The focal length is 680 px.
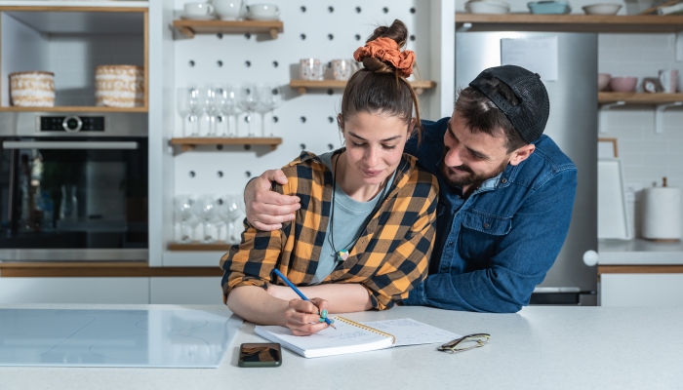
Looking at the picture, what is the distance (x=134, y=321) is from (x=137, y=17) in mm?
1888

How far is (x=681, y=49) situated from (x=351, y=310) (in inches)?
110

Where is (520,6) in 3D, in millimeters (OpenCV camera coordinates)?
(902, -951, 3420)

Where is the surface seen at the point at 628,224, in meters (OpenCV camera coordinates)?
(1.37, 0.14, 3.24)

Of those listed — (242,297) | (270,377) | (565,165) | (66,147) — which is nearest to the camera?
(270,377)

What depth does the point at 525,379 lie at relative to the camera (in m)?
1.00

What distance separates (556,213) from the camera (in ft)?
5.36

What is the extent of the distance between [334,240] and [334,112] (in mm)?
1678

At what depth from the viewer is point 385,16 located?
10.2ft

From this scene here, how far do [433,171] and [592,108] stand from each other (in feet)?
4.59

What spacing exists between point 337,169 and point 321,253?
202mm

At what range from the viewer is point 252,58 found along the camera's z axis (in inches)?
123

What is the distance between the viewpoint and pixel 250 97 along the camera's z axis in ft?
9.57

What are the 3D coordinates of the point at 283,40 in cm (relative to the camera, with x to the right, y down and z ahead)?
(-27, -71, 311)

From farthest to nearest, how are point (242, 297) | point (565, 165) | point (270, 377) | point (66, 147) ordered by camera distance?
point (66, 147) > point (565, 165) > point (242, 297) > point (270, 377)

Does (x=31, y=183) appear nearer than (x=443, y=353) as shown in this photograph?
No

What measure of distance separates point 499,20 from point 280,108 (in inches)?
41.5

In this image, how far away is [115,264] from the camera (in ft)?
9.18

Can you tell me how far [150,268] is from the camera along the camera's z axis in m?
2.83

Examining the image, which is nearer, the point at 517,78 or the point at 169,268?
the point at 517,78

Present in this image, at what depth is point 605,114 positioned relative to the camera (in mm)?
3432

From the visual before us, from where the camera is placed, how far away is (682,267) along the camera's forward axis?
2877 millimetres

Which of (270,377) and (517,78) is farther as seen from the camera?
(517,78)
